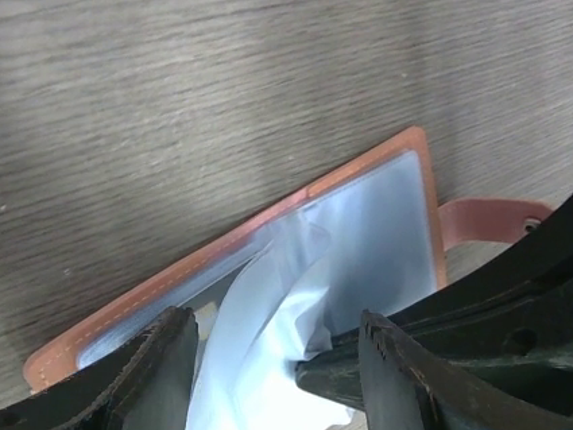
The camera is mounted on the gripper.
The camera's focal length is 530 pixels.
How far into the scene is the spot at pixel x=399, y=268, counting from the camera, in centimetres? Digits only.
21.2

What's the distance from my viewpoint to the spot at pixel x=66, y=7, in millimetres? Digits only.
127

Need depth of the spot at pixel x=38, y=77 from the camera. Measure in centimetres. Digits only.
12.7

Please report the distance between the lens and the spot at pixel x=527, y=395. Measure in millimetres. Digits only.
151

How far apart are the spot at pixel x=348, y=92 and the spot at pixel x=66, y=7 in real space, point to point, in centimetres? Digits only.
9.2

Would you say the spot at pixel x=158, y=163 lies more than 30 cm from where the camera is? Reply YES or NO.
NO

